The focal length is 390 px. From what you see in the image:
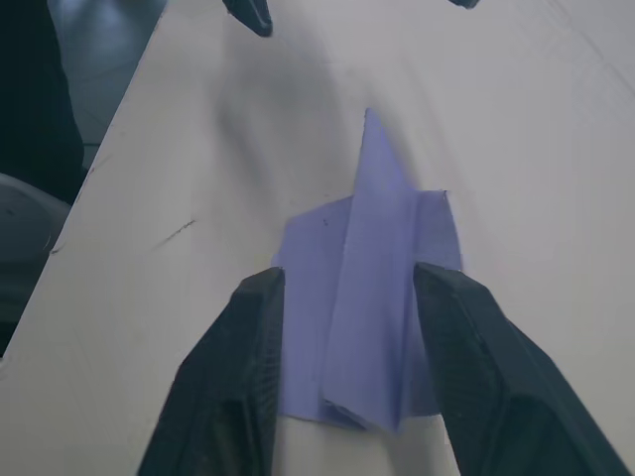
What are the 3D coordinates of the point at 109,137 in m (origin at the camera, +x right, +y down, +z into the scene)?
(-0.093, -0.044, 0.173)

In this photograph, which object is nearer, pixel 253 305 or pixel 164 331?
pixel 253 305

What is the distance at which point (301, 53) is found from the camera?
0.246m

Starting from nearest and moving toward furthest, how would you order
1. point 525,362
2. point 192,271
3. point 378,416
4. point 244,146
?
1. point 525,362
2. point 378,416
3. point 192,271
4. point 244,146

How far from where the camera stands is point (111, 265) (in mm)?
139

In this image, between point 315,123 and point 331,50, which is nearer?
point 315,123

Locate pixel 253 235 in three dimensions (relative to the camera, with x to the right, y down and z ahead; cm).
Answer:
(-2.6, 0.0, 16.0)

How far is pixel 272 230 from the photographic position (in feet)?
0.534

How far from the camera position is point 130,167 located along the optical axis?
0.544 feet

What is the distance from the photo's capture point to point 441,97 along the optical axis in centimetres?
25.6

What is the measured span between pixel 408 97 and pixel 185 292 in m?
0.185

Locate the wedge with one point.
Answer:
[373, 288]

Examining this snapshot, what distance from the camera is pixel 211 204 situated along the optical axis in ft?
0.540

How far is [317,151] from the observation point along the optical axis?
7.77 inches

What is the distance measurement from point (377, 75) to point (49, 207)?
0.866 feet

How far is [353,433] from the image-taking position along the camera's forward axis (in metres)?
0.114

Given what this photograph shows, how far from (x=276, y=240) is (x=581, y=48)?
38.6 centimetres

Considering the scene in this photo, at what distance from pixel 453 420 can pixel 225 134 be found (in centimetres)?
16.1
